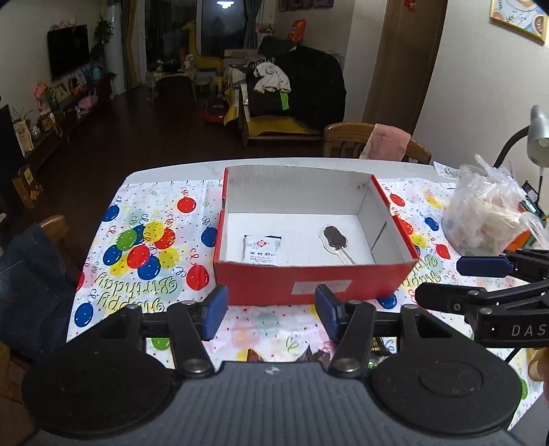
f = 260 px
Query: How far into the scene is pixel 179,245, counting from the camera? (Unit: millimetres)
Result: 441 mm
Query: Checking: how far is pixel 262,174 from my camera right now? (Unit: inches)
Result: 17.9 in
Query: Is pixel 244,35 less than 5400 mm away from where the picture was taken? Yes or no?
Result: Yes
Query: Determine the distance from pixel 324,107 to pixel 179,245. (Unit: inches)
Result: 72.7 in
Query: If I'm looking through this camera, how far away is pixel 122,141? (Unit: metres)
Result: 2.196 m
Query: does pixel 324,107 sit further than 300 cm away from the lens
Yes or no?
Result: No
